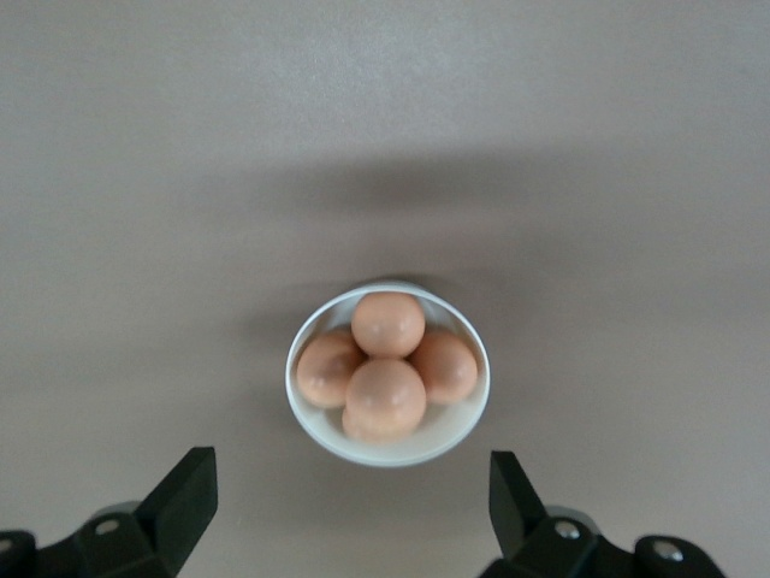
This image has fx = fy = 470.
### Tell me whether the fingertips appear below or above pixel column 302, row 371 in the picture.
The fingertips appear below pixel column 302, row 371 in the picture.

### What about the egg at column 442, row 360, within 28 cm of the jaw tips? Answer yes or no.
Yes

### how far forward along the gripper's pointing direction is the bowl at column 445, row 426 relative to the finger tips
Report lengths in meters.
Estimated 0.126 m.

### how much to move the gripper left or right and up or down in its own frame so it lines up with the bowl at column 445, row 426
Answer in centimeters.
Move the gripper 4.9 cm right and 4.1 cm down.

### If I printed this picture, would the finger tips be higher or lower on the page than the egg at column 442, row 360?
The finger tips are lower in the picture.

